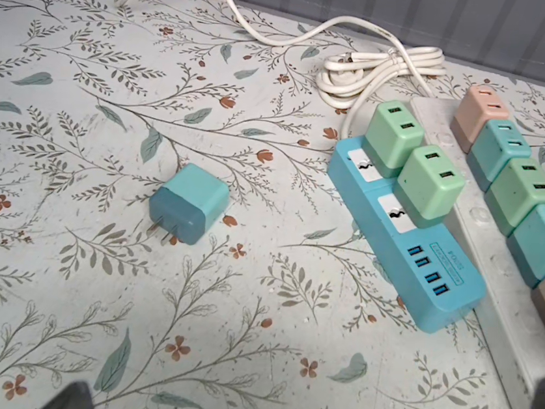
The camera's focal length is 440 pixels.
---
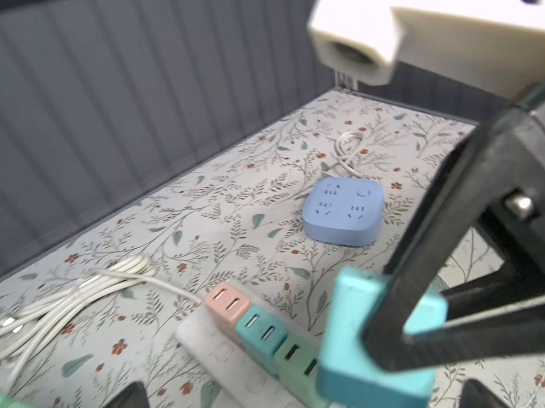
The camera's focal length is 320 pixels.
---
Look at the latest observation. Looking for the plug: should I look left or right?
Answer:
Right
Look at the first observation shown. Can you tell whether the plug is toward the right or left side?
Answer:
Left
